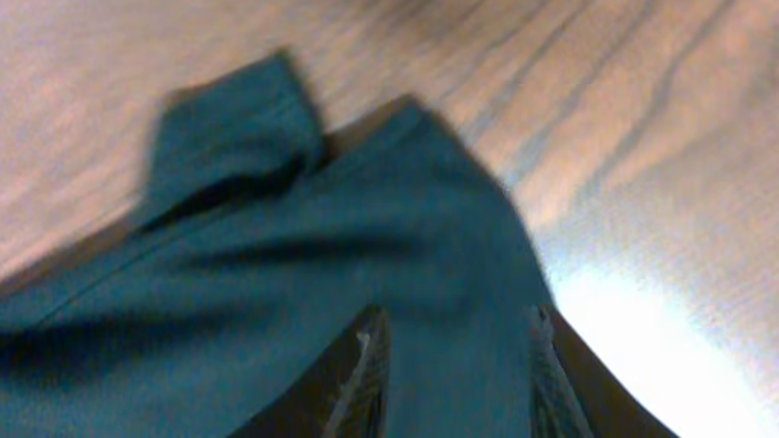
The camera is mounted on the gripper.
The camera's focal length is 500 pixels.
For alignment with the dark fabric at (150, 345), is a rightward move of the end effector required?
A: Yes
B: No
B

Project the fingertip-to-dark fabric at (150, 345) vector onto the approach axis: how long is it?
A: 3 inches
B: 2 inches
A

